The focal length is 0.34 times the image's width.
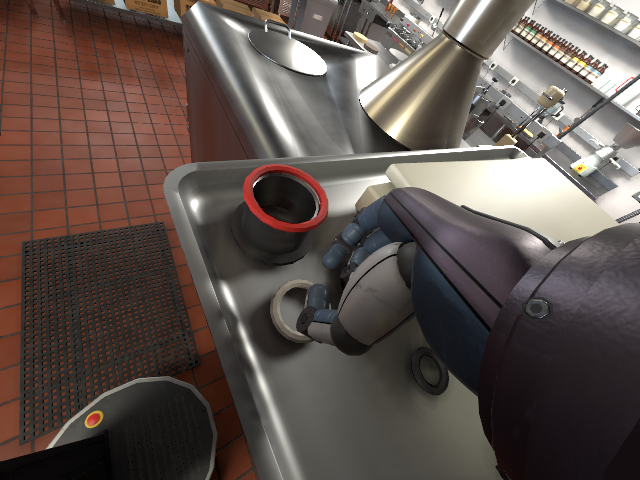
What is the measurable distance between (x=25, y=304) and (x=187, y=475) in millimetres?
1055

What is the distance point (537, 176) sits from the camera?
368mm

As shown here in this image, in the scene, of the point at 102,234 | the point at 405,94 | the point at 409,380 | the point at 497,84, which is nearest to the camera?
the point at 409,380

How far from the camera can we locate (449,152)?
352mm

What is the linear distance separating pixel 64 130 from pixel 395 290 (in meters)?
2.485

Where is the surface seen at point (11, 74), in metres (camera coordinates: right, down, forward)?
(-2.240, -1.202, 1.713)

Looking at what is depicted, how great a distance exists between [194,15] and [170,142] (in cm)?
172.9

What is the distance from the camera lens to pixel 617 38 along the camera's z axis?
243.0 centimetres

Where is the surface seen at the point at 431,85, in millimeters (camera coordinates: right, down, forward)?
(206, -286, 436)

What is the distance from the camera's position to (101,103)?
1.869 m

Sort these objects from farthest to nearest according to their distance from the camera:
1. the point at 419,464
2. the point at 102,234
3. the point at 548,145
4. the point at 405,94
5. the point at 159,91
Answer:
the point at 159,91, the point at 548,145, the point at 102,234, the point at 405,94, the point at 419,464

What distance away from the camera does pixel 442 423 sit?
0.151 meters

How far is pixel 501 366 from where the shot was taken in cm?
3.8

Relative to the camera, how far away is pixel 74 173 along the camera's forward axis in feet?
4.884

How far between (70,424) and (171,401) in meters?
0.285

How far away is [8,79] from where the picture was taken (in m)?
1.681

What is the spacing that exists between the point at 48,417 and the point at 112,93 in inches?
89.92

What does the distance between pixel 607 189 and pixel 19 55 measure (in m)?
5.758

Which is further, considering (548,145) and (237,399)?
(548,145)

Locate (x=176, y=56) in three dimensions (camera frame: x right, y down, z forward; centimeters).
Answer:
(-158.6, -202.7, 260.6)

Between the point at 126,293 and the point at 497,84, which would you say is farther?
the point at 497,84

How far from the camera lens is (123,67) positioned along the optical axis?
2194mm

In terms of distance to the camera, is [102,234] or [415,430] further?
[102,234]
